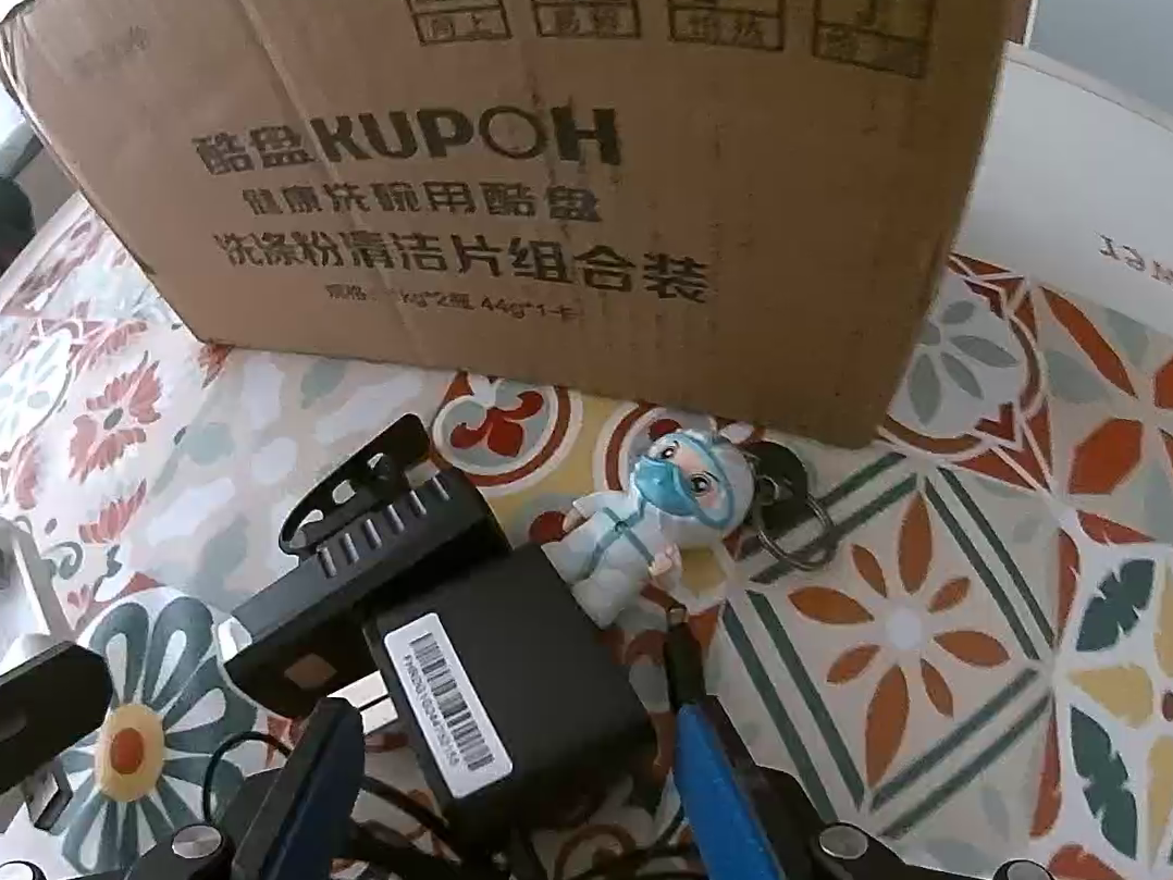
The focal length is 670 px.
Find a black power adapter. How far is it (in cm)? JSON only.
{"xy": [519, 713], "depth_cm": 11.8}
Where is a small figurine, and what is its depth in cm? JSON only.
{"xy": [689, 496], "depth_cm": 13.7}
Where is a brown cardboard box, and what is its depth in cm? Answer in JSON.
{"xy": [616, 94], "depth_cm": 9.1}
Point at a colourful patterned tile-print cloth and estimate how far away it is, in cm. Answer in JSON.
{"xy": [1082, 639], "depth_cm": 12.5}
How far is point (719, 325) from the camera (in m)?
0.136
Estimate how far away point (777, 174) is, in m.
0.095
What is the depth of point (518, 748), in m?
0.114
